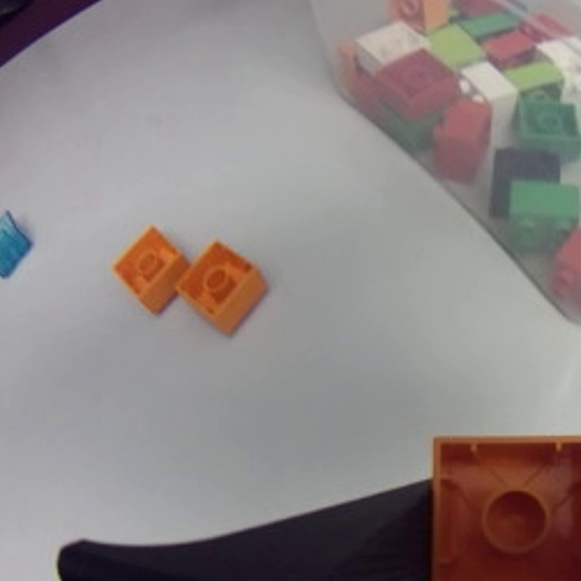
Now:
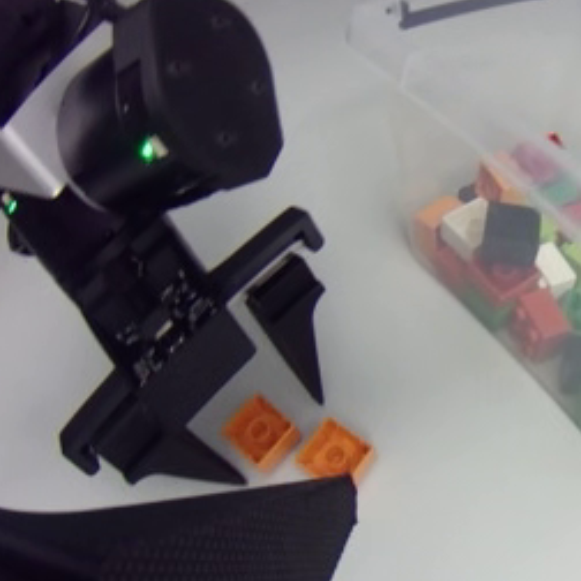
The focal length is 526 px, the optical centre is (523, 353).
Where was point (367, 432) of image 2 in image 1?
[266, 267]
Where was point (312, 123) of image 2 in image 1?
[262, 1]
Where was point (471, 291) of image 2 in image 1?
[389, 111]
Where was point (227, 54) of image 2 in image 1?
out of view
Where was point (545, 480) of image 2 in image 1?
[464, 317]
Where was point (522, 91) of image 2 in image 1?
out of view
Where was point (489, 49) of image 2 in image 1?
out of view
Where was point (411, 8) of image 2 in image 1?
out of view
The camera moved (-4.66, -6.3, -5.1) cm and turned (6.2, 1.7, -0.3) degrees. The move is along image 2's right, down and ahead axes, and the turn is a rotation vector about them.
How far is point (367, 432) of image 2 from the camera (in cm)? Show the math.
Match in image 1: (266, 267)
Lens distortion: too large to triangulate
Depth ≈ 28.9 cm
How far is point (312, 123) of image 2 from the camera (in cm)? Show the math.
Match in image 1: (262, 1)
Lens distortion: too large to triangulate
Depth ≈ 41.6 cm
